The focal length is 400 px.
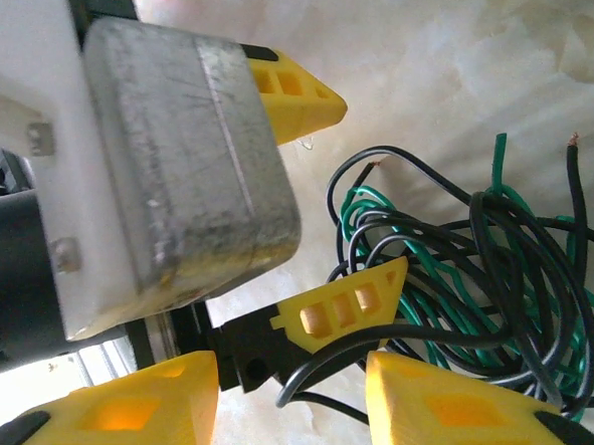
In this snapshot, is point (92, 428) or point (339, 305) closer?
point (92, 428)

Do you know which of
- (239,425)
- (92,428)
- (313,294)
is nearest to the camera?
(92,428)

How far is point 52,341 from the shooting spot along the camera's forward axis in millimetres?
111

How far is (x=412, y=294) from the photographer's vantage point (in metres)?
0.160

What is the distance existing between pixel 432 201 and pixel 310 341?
0.292ft

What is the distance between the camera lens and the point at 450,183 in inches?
6.28

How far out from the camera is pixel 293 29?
213mm

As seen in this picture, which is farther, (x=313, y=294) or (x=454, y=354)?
(x=454, y=354)

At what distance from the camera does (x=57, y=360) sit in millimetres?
318

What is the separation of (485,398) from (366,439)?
131 millimetres

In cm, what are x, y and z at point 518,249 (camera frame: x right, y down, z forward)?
(7.5, 0.9, 13.4)

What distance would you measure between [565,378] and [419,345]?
0.171ft

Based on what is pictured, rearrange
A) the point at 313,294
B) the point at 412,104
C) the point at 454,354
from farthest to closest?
the point at 412,104 > the point at 454,354 > the point at 313,294

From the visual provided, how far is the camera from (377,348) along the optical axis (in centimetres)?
13.1

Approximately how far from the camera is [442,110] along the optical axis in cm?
17.1

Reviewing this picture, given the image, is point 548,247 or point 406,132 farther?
point 406,132

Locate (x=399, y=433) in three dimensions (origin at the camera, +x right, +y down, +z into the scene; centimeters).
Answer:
(1.8, 3.8, 7.0)

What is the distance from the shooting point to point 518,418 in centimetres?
6.3

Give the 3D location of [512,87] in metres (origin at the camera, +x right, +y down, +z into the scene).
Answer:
(0.085, -0.054, 0.157)

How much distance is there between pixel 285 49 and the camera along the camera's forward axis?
216 millimetres

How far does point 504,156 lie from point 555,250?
1.86 inches

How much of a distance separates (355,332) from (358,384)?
0.260ft

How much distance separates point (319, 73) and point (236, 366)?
0.152 meters
